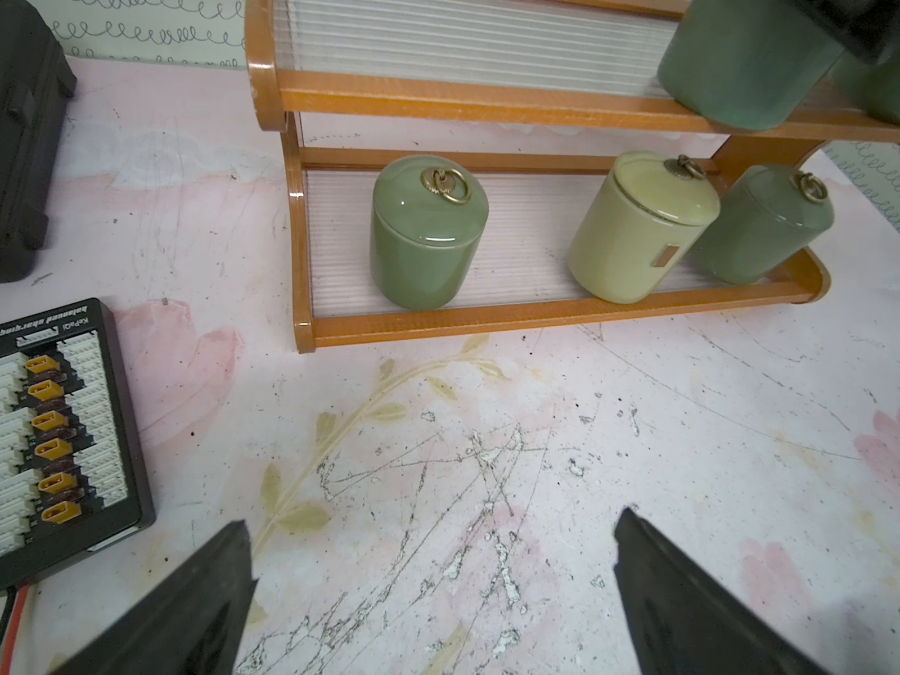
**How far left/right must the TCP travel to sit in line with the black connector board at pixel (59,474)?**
Left 0.198 m

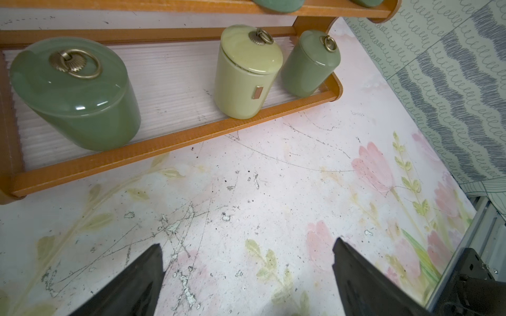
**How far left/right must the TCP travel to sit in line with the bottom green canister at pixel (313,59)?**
Right 0.097 m

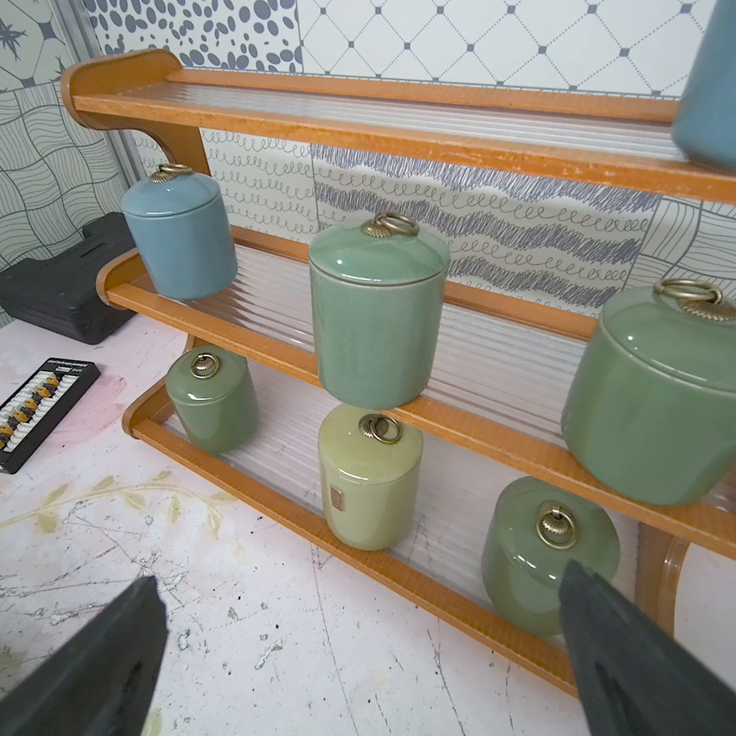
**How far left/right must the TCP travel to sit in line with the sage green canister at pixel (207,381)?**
Left 0.137 m

